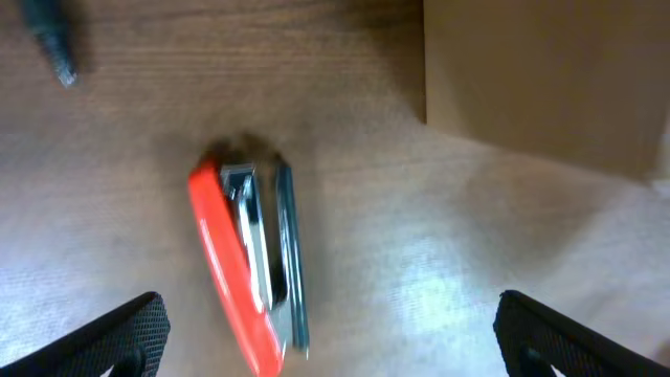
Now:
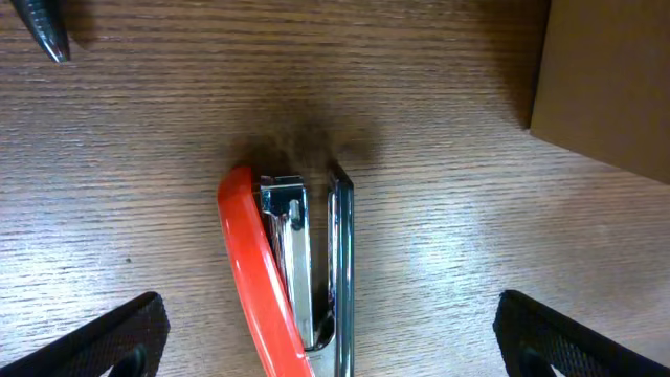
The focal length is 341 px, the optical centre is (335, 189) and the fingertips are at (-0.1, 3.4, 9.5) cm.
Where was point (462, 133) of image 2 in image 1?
[375, 130]
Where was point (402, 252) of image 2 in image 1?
[341, 230]
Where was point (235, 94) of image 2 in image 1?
[198, 106]
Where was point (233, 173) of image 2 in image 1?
[200, 165]
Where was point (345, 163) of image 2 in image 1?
[287, 156]
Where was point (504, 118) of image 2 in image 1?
[406, 117]
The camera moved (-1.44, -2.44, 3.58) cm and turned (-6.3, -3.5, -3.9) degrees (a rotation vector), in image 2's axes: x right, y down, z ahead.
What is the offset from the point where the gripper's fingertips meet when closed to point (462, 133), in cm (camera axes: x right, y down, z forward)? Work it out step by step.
Match in image 1: (375, 130)
Lens distortion: small
Without the rotation = (375, 130) rotated by (6.3, 3.5, 3.9) degrees = (403, 93)
Parallax in x = 403 - 462 = -59 px
Pixels from centre = 403 - 335 = 68 px
Depth = (focal length * move right - pixels from centre * move ahead) / parallax = (341 * (-1.44) - 68 * 3.58) / (-59) = (-491.04 - 243.44) / (-59) = -734.48 / (-59) = 12.4 cm
Right of the camera = (x - centre x) * depth / focal length = (462 - 335) * 12.4 / 341 = 4.6 cm
Down from the camera = (y - centre y) * depth / focal length = (133 - 189) * 12.4 / 341 = -2.0 cm
From the fingertips = (right, down, depth) - fingertips = (4.6, -2.0, 12.4) - (-0.1, 3.4, 9.5) = (4.7, -5.4, 2.9) cm
Between the fingers? no
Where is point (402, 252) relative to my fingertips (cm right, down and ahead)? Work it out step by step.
Match in image 1: (341, 230)
Lens distortion: small
Without the rotation = (341, 230) rotated by (6.3, 3.5, 3.9) degrees = (360, 193)
Parallax in y = 193 - 252 = -59 px
Pixels from centre = 193 - 189 = 4 px
Depth = (focal length * move down - pixels from centre * move ahead) / parallax = (341 * (-2.44) - 4 * 3.58) / (-59) = (-832.04 - 14.32) / (-59) = -846.36 / (-59) = 14.3 cm
Right of the camera = (x - centre x) * depth / focal length = (402 - 335) * 14.3 / 341 = 2.8 cm
Down from the camera = (y - centre y) * depth / focal length = (252 - 189) * 14.3 / 341 = 2.6 cm
From the fingertips = (right, down, depth) - fingertips = (2.8, 2.6, 14.3) - (-0.1, 3.4, 9.5) = (2.9, -0.8, 4.8) cm
Between the fingers? no
